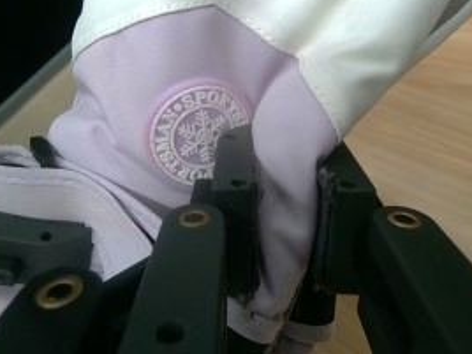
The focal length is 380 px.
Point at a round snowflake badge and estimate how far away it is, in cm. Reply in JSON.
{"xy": [205, 111], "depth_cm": 9.1}
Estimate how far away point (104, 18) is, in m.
0.086
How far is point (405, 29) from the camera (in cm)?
8.1
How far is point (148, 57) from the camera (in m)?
0.086
